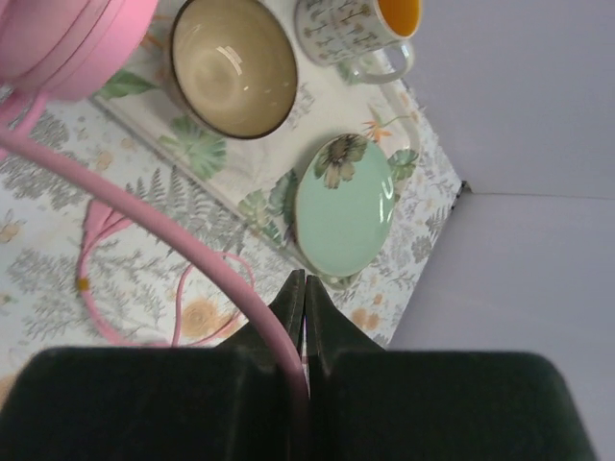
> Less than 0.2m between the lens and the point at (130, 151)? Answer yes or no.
no
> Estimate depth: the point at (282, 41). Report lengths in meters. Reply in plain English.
Looking through the camera, the point at (282, 41) is about 0.371m away.
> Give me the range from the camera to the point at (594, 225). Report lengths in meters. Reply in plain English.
Along the camera's viewing axis, the point at (594, 225) is 0.628m out.
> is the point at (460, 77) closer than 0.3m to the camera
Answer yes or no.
no
